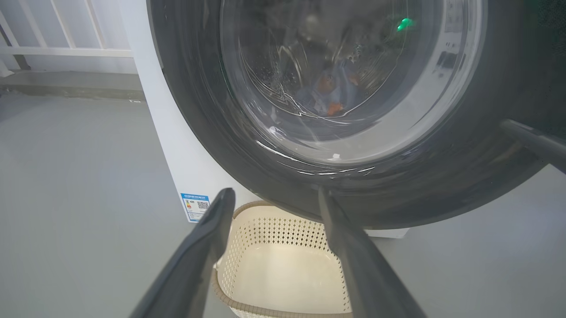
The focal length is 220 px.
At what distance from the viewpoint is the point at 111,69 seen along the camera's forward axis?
1056 millimetres

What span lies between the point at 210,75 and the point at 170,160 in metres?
0.21

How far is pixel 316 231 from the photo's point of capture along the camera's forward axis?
19.86 inches

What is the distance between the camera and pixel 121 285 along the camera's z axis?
1.439 ft

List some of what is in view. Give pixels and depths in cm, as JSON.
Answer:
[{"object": "basket", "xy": [283, 269], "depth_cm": 49.3}]

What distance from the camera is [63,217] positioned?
0.55 meters

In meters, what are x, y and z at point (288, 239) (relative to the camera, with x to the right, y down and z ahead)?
(0.014, 0.207, 0.523)

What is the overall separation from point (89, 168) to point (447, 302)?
1.06m

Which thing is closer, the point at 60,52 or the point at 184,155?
the point at 184,155

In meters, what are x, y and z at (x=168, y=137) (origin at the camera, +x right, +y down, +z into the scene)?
(-0.209, -0.031, 0.394)

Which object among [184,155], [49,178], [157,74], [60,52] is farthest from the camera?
[60,52]

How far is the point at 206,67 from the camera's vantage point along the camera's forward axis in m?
0.30

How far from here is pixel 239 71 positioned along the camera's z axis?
0.33 metres

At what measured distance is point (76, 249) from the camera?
0.49 m

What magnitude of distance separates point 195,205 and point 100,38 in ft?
3.24

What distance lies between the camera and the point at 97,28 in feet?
2.97

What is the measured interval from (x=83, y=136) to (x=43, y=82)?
538 millimetres

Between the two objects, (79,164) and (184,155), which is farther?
(79,164)
